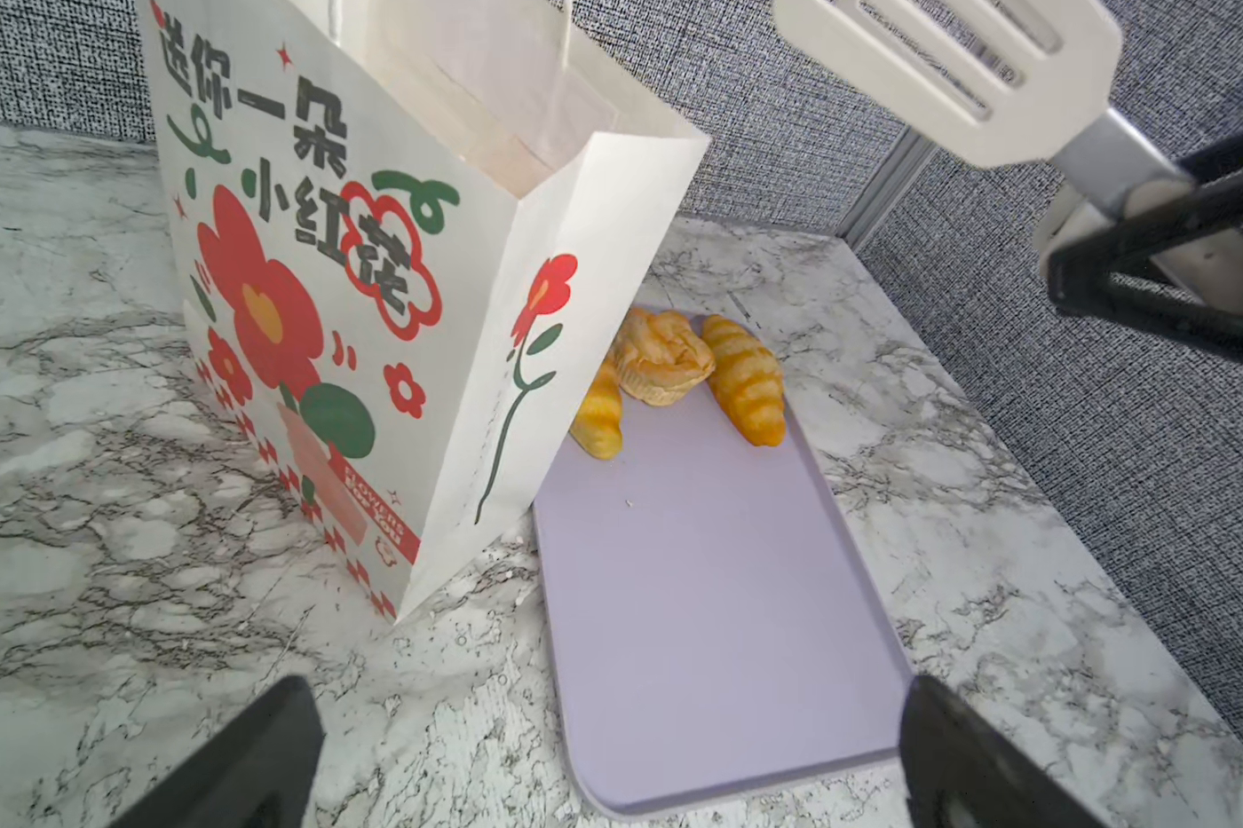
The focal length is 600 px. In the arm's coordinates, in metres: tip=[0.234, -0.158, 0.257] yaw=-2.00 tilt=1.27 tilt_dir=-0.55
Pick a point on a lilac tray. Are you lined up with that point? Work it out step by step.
Lilac tray: at (703, 607)
Where the gripper would land if lowered straight down: below the image
Gap right in the image ≈ 0.176 m
Gap up in the image ≈ 0.150 m
Image right, in the arm's axes = (cos(yaw), sin(yaw)) = (cos(-2.00), sin(-2.00)) = (-0.416, -0.909)
Image up, in the arm's axes = (-sin(yaw), cos(yaw)) = (0.909, -0.416)
Move = gap right × image right + gap up × image up = 0.176 × (-0.416, -0.909) + 0.150 × (0.909, -0.416) = (0.063, -0.222) m
New position = tip + move = (0.234, -0.158) + (0.063, -0.222) = (0.297, -0.380) m
Distance to move = √(0.063² + (-0.222)²) = 0.231 m
Lined up (within 0.02 m)? 0.231 ≥ 0.02, so no
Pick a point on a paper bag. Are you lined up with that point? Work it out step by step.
Paper bag: at (326, 285)
Where the gripper would land if lowered straight down: below the image
Gap right in the image ≈ -0.081 m
Gap up in the image ≈ 0.151 m
Image right, in the arm's axes = (cos(yaw), sin(yaw)) = (cos(-2.00), sin(-2.00)) = (-0.416, -0.909)
Image up, in the arm's axes = (-sin(yaw), cos(yaw)) = (0.909, -0.416)
Move = gap right × image right + gap up × image up = -0.081 × (-0.416, -0.909) + 0.151 × (0.909, -0.416) = (0.171, 0.011) m
New position = tip + move = (0.234, -0.158) + (0.171, 0.011) = (0.405, -0.147) m
Distance to move = √(0.171² + 0.011²) = 0.171 m
Lined up (within 0.02 m)? 0.171 ≥ 0.02, so no
